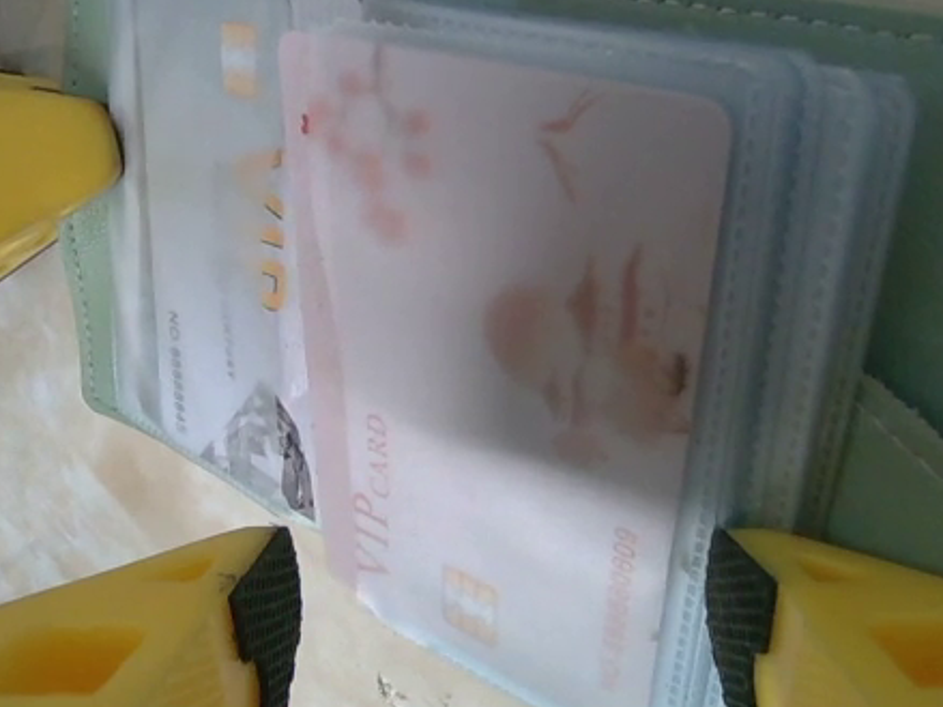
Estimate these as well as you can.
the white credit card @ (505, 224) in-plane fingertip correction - 0.000 m to the left, 0.036 m up
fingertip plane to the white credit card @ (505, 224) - 0.013 m
